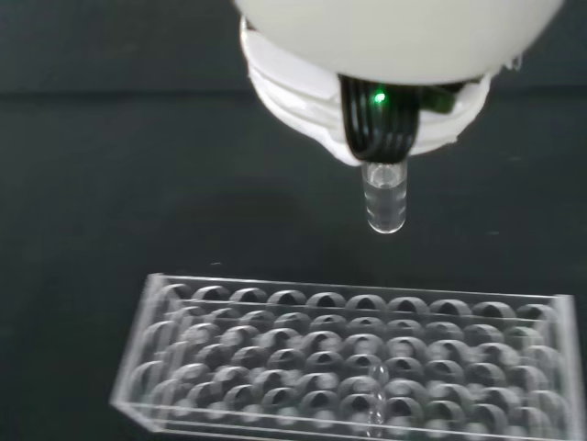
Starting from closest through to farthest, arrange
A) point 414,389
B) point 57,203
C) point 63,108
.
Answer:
point 414,389 → point 57,203 → point 63,108

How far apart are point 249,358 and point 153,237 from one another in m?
0.135

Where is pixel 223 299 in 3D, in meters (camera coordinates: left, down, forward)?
(0.055, 0.058, 0.420)

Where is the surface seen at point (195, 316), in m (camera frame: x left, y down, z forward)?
(0.074, 0.070, 0.415)

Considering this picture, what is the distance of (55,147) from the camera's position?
1.714 feet

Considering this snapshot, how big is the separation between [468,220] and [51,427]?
0.338 metres

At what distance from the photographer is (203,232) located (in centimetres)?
45.8

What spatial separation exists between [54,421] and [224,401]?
0.391 feet

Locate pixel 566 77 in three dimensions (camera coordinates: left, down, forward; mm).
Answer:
(-241, -129, 506)

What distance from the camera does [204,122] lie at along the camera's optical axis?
52.1cm

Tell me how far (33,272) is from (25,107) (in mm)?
190

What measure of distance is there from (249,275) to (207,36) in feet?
0.924

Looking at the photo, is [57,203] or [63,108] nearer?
[57,203]

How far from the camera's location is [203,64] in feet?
1.840

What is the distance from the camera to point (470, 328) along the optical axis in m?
0.393

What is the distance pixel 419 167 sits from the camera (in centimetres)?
47.1

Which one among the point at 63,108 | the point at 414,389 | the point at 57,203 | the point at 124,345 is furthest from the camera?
the point at 63,108

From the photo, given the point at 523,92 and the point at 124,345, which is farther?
the point at 523,92

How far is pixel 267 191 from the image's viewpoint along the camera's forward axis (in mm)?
473

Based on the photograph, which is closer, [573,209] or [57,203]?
[573,209]

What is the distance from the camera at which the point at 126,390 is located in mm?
319

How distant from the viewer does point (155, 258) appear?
1.477 ft
